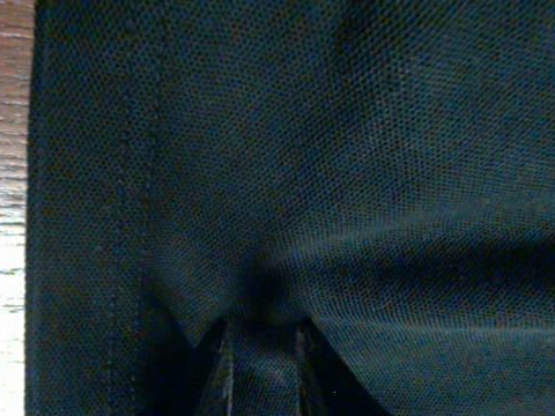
Question: Would the spot at (x=420, y=193) be more than 4cm from the camera in this shot? Return JSON.
Answer: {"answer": true}

Question: How far does the spot at (x=216, y=41) lie from the point of view of this shot (cm)? No need to be exact. Return JSON.
Answer: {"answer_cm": 7}

Question: i need the depth for the spot at (x=207, y=150)
(in cm) No need to be exact. Return JSON.
Answer: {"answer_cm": 8}

Question: Tell me how far into the scene the spot at (x=334, y=277) sits, measured from the camera. (in cm) No need to be exact. Return JSON.
Answer: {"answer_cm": 9}

Question: So how far away from us is the spot at (x=461, y=41) in this picture (cm)? No need to be exact. Return JSON.
Answer: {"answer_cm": 7}

Question: Can you tell how far the spot at (x=1, y=338) is from the camera (cm)? No need to be exact. Return JSON.
Answer: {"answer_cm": 9}

Question: Depth to the spot at (x=534, y=215), please. (in cm) No need to be exact. Return JSON.
Answer: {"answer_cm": 9}

